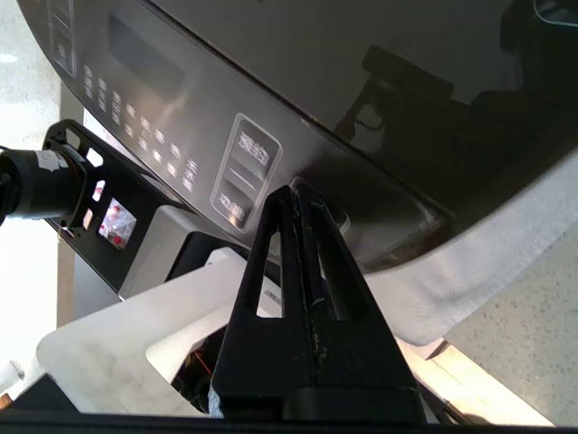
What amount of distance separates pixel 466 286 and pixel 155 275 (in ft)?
1.038

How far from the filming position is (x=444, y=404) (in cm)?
36.1

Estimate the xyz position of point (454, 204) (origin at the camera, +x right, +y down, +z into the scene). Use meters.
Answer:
(0.044, -0.004, 0.108)

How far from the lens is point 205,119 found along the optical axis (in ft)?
0.482

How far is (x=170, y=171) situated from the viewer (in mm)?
169

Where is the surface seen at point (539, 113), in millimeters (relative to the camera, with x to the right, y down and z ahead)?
(56, -23, 91)

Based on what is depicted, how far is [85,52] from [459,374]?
1.245ft

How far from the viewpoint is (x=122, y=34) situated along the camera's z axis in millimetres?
157

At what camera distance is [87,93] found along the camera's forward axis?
187 millimetres

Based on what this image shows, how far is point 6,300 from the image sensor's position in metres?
0.885

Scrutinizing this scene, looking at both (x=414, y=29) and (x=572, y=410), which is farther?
(x=572, y=410)

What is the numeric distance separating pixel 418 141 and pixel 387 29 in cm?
3.0

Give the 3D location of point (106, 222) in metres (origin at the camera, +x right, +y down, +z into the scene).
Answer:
(-0.227, 0.007, 0.467)

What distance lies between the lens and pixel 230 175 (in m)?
0.149

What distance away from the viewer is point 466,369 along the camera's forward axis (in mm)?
355

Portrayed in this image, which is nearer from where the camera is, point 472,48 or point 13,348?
point 472,48

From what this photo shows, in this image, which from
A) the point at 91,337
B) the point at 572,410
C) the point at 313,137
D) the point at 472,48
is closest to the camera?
the point at 472,48

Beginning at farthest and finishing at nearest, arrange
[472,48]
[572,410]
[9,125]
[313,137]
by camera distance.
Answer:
[9,125] → [572,410] → [313,137] → [472,48]

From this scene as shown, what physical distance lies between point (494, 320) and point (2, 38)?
2.459 feet

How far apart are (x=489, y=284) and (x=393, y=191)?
23.8 centimetres

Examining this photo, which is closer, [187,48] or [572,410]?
[187,48]

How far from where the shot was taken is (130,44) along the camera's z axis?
15.6 cm
